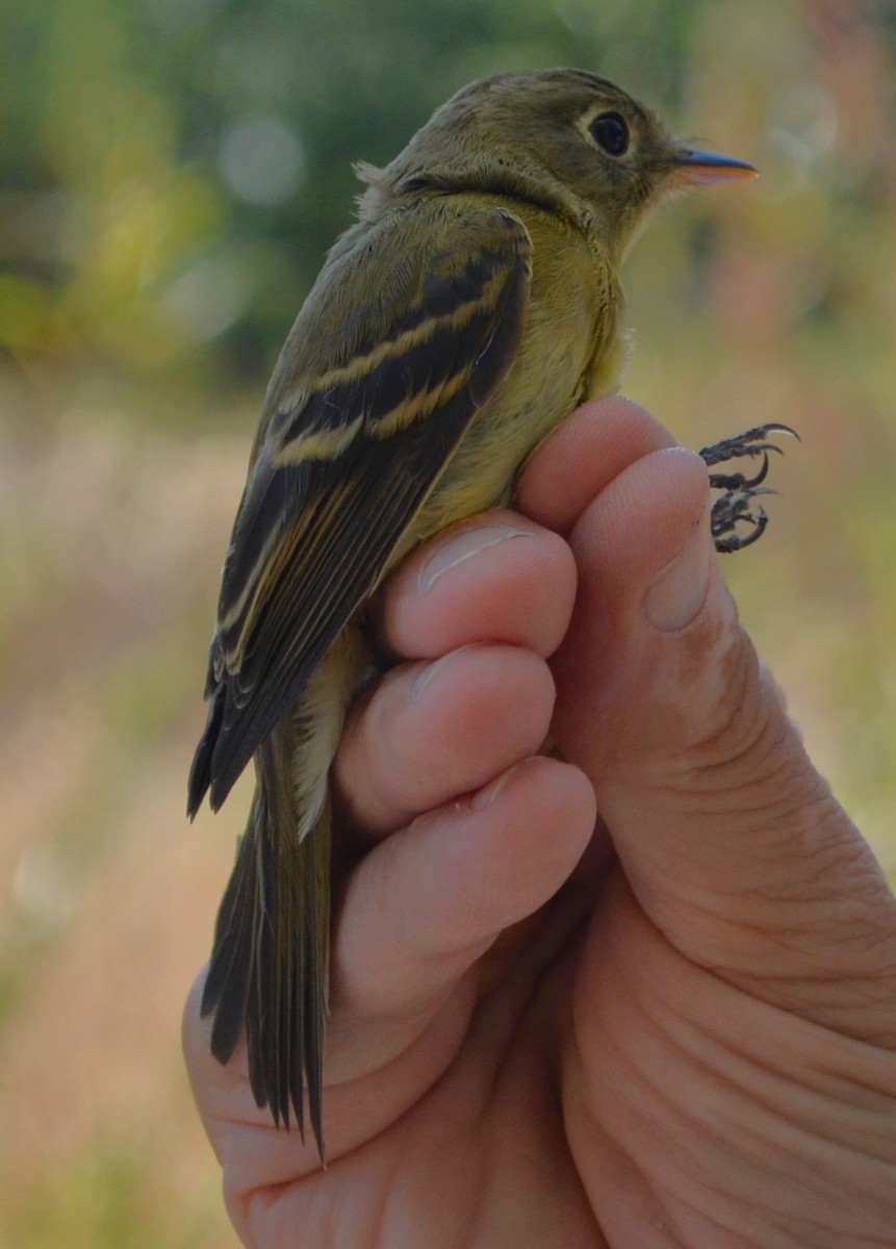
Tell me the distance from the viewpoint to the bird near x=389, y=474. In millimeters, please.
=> ~169 mm
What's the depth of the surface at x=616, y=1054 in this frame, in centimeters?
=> ~17 cm
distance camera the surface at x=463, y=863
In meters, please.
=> ~0.15 m
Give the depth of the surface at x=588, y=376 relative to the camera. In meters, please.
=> ~0.18 m
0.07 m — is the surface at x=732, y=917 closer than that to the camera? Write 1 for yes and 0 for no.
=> 0
